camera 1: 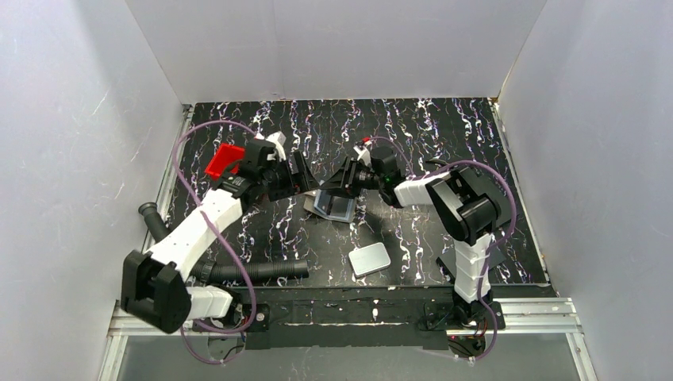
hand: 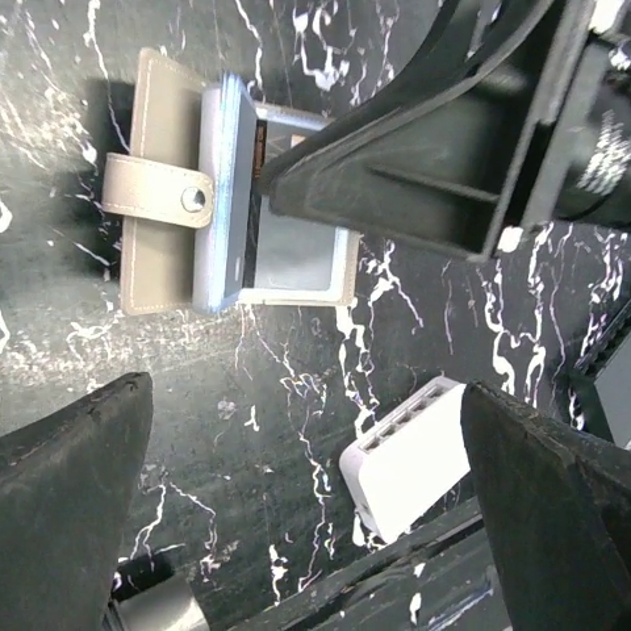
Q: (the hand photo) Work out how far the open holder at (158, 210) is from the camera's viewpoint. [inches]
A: That's 8.3 inches.
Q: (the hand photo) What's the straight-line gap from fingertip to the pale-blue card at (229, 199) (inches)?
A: 4.4 inches in a straight line.
